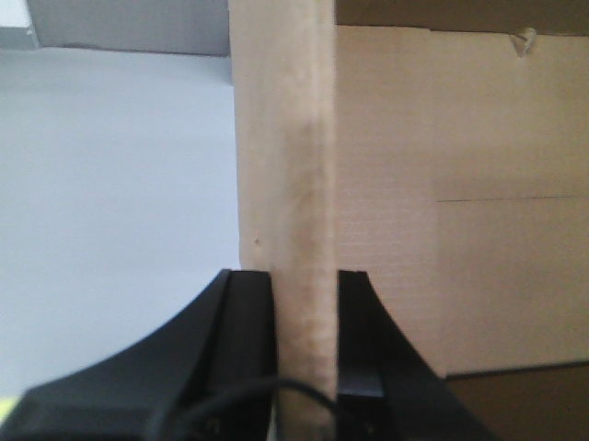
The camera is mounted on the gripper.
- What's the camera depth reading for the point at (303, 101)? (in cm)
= 8.0
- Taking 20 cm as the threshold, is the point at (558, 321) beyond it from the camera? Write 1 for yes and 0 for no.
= 1
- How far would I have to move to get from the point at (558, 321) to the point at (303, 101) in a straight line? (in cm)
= 35.2
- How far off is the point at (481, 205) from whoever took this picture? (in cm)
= 34.0
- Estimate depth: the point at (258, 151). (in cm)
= 12.8
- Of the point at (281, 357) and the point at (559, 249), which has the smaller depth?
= point at (281, 357)
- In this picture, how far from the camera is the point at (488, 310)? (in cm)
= 33.2
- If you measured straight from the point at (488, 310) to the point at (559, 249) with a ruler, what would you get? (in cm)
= 7.7
